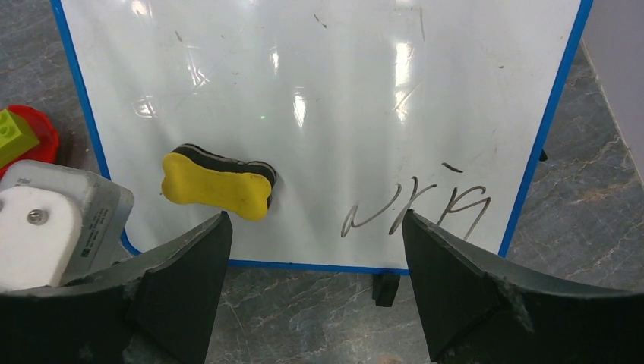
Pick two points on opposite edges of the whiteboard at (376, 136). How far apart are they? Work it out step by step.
Real size ≈ 29.5 cm
Opposite edges: (92, 136), (544, 136)
Size in pixels = 544 - 92 = 452 px
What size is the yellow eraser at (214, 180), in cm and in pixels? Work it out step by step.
Real size ≈ 6.9 cm
Opposite edges: (163, 168), (270, 195)
Size in pixels = sqrt((270 - 163)^2 + (195 - 168)^2) = 110 px
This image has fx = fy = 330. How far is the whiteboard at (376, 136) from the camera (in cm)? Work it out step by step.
Distance = focal length * real size / size in pixels = 330 * 29.5 / 452 = 21.5 cm
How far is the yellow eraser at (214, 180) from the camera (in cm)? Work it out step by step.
Distance = focal length * real size / size in pixels = 330 * 6.9 / 110 = 20.7 cm
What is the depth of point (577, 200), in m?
0.299
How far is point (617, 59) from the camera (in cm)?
34.4
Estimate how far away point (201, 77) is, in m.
0.195
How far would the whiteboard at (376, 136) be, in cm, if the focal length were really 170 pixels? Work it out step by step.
Distance = focal length * real size / size in pixels = 170 * 29.5 / 452 = 11.1 cm
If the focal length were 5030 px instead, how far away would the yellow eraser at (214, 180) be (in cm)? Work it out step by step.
Distance = focal length * real size / size in pixels = 5030 * 6.9 / 110 = 315.5 cm
